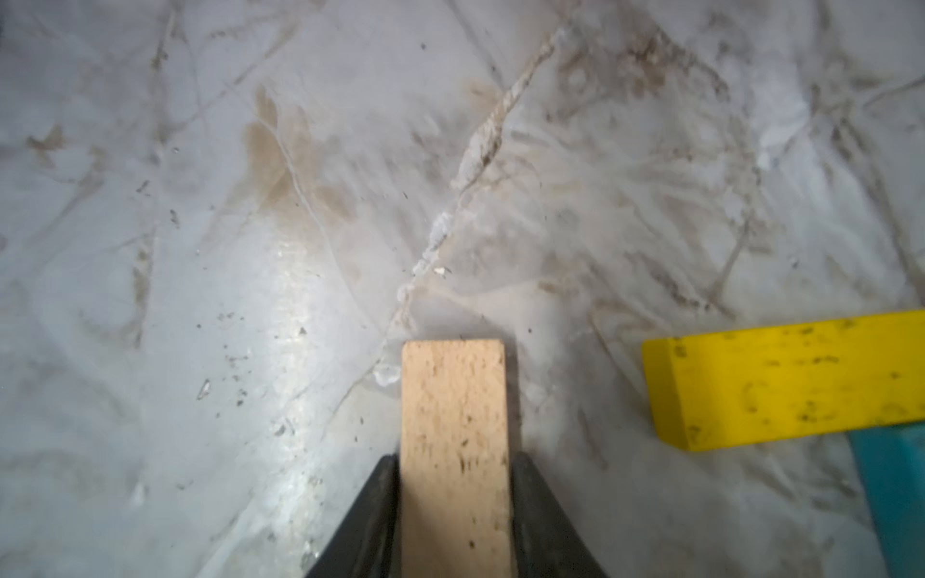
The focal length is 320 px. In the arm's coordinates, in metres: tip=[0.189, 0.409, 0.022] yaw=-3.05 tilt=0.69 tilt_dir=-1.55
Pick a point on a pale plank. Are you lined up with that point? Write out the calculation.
Pale plank: at (454, 400)
Spot straight below the gripper: (457, 472)
Offset right in the image ~ -0.001 m
Offset up in the image ~ 0.019 m
Image right, in the arm's axes = (cos(yaw), sin(yaw)) = (cos(-3.05), sin(-3.05)) = (-0.996, -0.091)
Image up, in the arm's axes = (-sin(yaw), cos(yaw)) = (0.091, -0.996)
Move = offset right * image right + offset up * image up = -0.001 * (-0.996, -0.091) + 0.019 * (0.091, -0.996) = (0.003, -0.019) m
New position = tip + move = (0.189, 0.409) + (0.003, -0.019) = (0.192, 0.390) m
Length of the move = sqrt(0.003**2 + (-0.019)**2) = 0.019 m
Lined up (within 0.02 m)? 0.019 < 0.02, so yes
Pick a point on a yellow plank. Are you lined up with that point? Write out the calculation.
Yellow plank: at (781, 381)
Spot straight below the gripper: (457, 472)
Offset right in the image ~ 0.094 m
Offset up in the image ~ 0.025 m
Image right, in the arm's axes = (cos(yaw), sin(yaw)) = (cos(-3.05), sin(-3.05)) = (-0.996, -0.091)
Image up, in the arm's axes = (-sin(yaw), cos(yaw)) = (0.091, -0.996)
Move = offset right * image right + offset up * image up = 0.094 * (-0.996, -0.091) + 0.025 * (0.091, -0.996) = (-0.091, -0.033) m
New position = tip + move = (0.189, 0.409) + (-0.091, -0.033) = (0.098, 0.376) m
Length of the move = sqrt((-0.091)**2 + (-0.033)**2) = 0.097 m
Lined up (within 0.02 m)? 0.097 >= 0.02, so no
